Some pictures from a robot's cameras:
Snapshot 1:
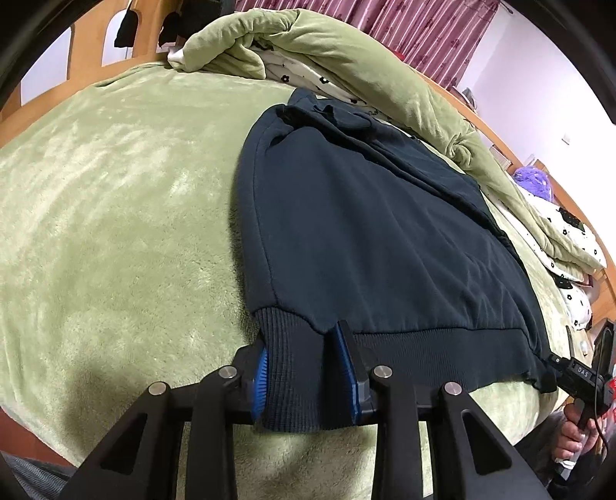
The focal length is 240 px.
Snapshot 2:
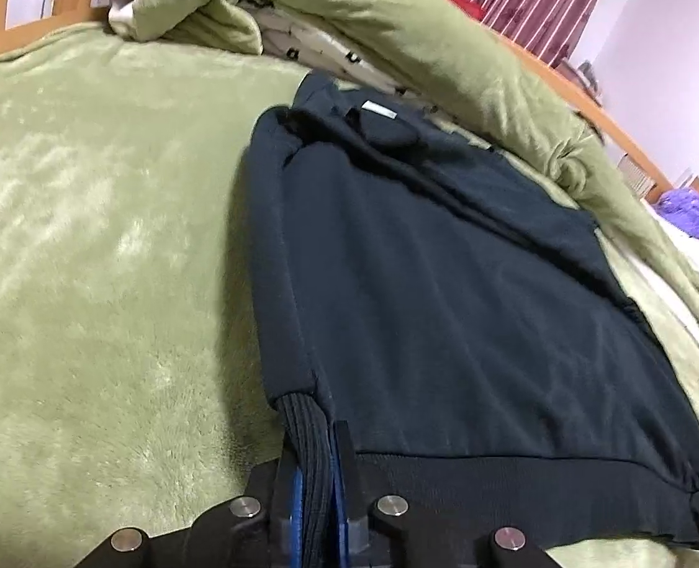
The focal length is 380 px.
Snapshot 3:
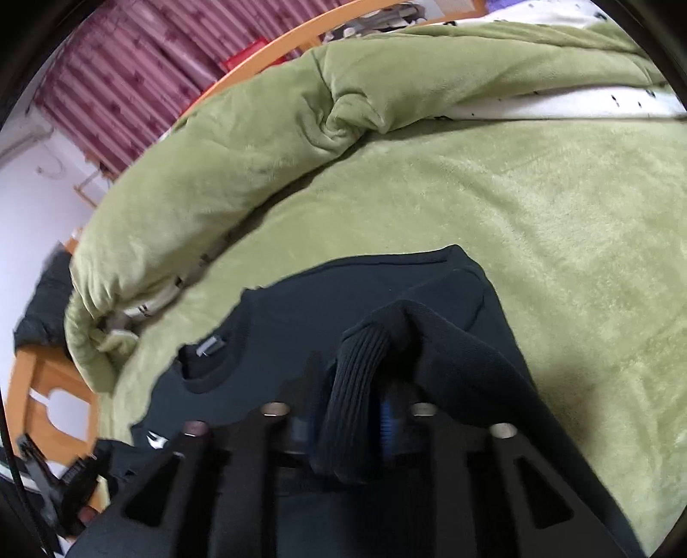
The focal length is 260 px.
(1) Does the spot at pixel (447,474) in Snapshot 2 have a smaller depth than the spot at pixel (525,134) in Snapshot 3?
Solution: Yes.
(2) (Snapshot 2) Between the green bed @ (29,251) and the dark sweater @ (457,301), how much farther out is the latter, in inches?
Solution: 3.2 inches.
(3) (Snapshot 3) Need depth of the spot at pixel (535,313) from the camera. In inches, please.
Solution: 5.4 inches.
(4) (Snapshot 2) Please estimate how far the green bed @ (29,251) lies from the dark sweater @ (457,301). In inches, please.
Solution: 9.7 inches.
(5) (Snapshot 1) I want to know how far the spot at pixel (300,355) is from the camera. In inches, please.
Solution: 3.9 inches.
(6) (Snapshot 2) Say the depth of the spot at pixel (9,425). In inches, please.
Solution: 3.6 inches.
